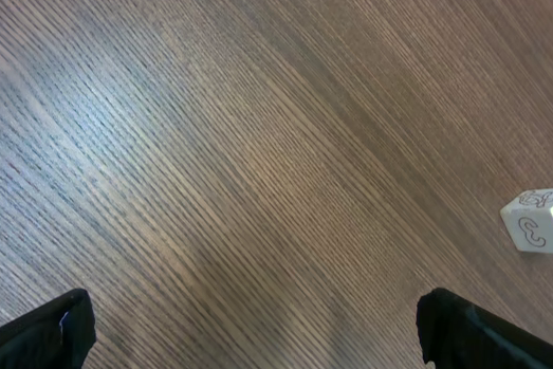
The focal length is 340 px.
- Sideways distance, fingertips to the yellow-faced cube, in cm? Just the number. Count right as positive.
= +16.5
- Would moving the gripper 20 cm in its pointing direction leave it still before the yellow-faced cube? (Y/N)
= N.
